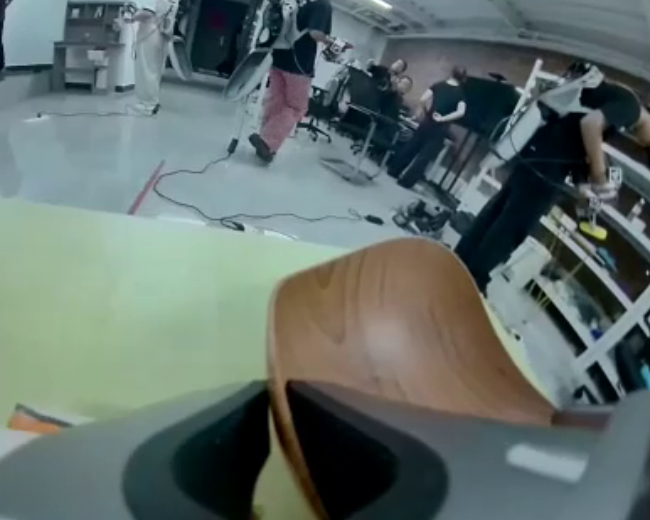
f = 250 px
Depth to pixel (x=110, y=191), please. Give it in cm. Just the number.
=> 91.0
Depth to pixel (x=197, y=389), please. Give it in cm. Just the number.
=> 17.4
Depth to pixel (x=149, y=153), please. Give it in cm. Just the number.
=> 132.6
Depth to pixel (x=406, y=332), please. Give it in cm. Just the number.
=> 21.7
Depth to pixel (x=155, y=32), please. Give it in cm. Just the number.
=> 152.2
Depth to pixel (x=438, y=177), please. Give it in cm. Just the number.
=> 364.2
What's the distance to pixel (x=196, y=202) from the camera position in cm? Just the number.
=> 111.4
